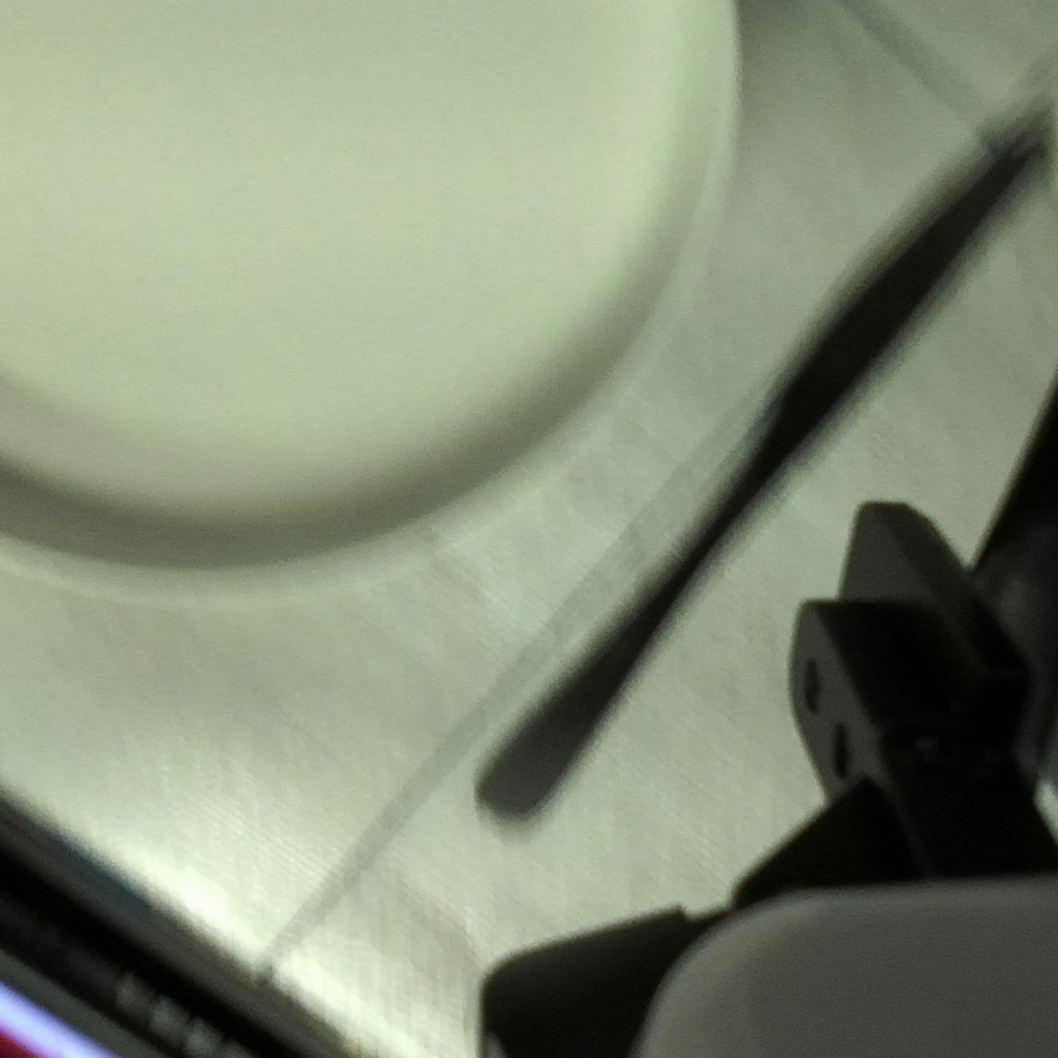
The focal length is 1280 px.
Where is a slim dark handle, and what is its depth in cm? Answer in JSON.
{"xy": [528, 767], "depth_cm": 36.1}
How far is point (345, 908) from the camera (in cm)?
36.5
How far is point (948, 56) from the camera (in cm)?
33.6
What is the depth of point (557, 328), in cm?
33.7
